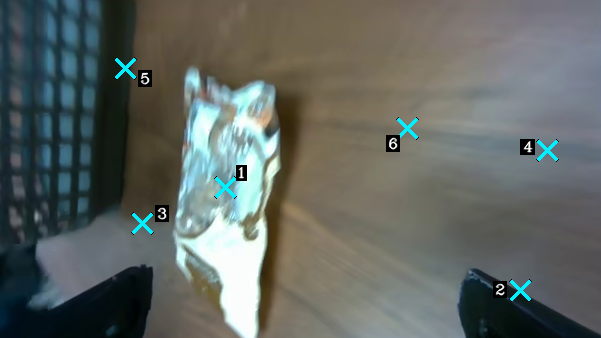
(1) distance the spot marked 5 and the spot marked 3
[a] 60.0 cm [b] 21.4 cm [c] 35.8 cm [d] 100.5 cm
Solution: [b] 21.4 cm
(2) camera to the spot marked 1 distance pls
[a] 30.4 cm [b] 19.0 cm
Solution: [a] 30.4 cm
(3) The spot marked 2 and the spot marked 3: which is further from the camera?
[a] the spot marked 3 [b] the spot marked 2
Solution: [a] the spot marked 3
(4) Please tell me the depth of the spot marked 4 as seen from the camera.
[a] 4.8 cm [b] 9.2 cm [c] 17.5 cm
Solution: [c] 17.5 cm
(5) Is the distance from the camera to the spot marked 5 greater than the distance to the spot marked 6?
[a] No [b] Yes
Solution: [b] Yes
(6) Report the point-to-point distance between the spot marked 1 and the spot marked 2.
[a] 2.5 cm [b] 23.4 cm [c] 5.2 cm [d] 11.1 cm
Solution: [b] 23.4 cm
